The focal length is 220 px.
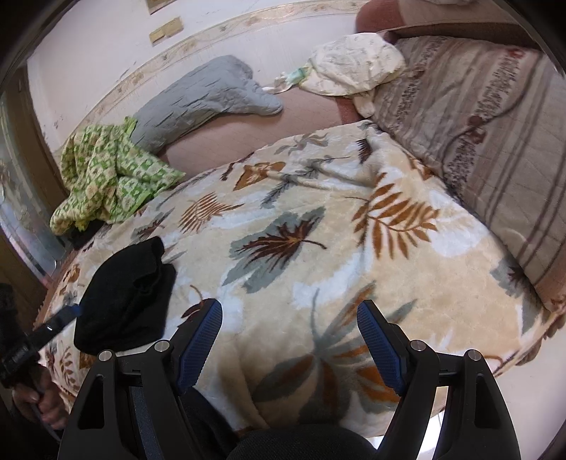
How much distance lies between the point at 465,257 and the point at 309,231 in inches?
8.12

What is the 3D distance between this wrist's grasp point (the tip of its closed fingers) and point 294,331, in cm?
8.6

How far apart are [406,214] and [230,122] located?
62.4cm

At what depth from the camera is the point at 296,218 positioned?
12.99 inches

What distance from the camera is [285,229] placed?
31.8 centimetres

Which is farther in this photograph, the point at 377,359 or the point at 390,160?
the point at 390,160

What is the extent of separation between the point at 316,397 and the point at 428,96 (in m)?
0.548

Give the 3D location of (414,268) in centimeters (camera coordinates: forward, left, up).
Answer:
(19.9, -13.2, -2.5)

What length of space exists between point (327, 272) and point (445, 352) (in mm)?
152

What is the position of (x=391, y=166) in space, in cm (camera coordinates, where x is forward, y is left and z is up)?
(26.6, -14.5, 10.9)

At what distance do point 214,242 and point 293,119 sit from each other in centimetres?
50.6

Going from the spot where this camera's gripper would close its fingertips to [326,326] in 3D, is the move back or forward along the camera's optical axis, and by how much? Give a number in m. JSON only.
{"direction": "forward", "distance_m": 0.066}

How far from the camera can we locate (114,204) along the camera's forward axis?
0.585 metres

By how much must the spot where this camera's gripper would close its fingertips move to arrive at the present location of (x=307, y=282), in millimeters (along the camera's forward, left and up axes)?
(106, -21, -5)

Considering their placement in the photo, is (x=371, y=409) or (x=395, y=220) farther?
(x=395, y=220)

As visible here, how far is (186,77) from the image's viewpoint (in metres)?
0.602

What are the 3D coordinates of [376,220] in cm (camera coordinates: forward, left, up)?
(24.6, -10.6, 2.8)

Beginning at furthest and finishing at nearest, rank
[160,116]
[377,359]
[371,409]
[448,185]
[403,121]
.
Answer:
[160,116] > [403,121] > [448,185] > [371,409] > [377,359]

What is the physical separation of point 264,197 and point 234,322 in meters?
0.255

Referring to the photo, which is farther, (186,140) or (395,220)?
(186,140)

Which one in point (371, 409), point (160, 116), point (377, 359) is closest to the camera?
point (377, 359)

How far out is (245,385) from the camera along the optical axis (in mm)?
174

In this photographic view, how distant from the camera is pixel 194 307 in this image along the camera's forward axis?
0.251m

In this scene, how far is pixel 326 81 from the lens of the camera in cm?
55.6

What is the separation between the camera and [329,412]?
146 mm

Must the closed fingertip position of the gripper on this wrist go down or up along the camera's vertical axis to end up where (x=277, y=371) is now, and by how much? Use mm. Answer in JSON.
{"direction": "down", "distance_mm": 82}

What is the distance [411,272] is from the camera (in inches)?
7.77
